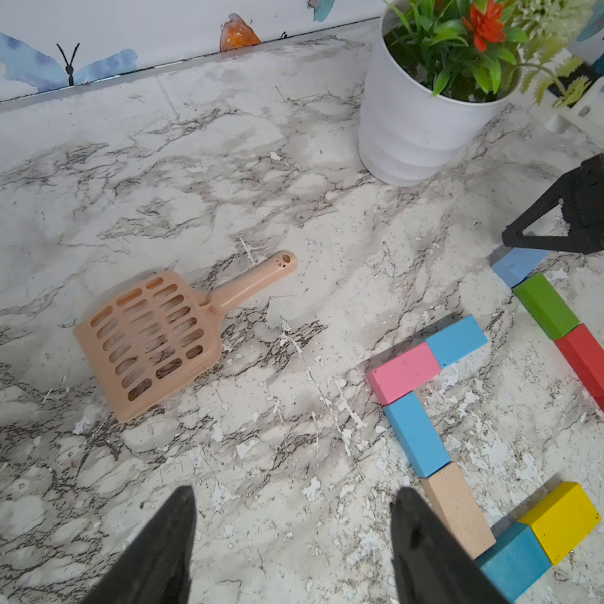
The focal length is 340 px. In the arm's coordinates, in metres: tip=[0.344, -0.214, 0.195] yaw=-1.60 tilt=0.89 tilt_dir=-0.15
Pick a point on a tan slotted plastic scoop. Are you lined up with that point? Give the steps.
Tan slotted plastic scoop: at (149, 340)
Where the gripper would land if lowered vertically: (256, 477)
Gap right in the picture ≈ -0.088 m
Gap up in the picture ≈ 0.091 m
Picture right, in the arm's axes = (cos(yaw), sin(yaw)) = (cos(-1.60), sin(-1.60)) = (-0.029, -1.000)
Picture up, in the arm's axes = (-sin(yaw), cos(yaw)) = (1.000, -0.029)
Move = gap right × picture right + gap up × picture up = -0.088 × (-0.029, -1.000) + 0.091 × (1.000, -0.029) = (0.094, 0.085) m
Goal = tip + move = (0.344, -0.214) + (0.094, 0.085) = (0.438, -0.129) m
Distance to move = √(0.094² + 0.085²) = 0.127 m
Lined up (within 0.02 m)? 0.127 ≥ 0.02, so no
